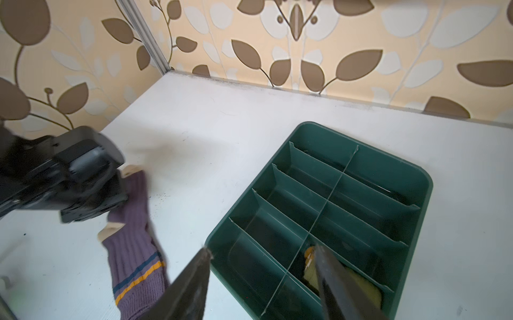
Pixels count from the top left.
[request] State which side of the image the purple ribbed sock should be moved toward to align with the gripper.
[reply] right
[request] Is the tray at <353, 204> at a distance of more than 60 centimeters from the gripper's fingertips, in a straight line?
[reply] no
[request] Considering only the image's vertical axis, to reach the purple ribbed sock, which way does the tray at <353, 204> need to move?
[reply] down
